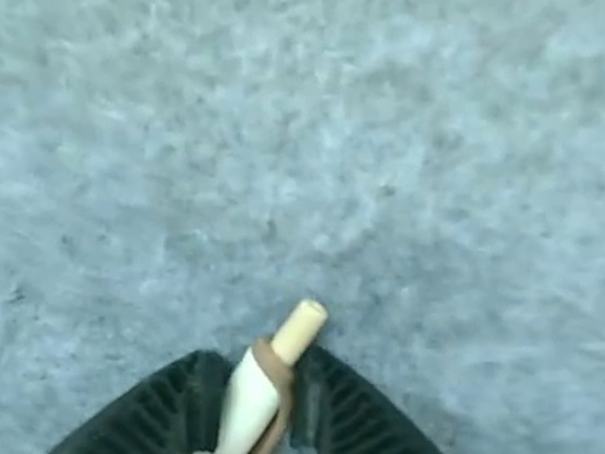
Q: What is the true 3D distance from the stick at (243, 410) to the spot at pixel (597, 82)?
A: 0.078 m
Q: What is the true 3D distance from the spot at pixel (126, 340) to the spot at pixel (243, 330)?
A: 0.022 m
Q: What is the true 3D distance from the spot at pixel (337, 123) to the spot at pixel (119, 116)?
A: 0.037 m
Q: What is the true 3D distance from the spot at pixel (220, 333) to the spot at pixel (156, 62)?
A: 0.049 m
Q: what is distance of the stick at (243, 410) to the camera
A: 0.109 m
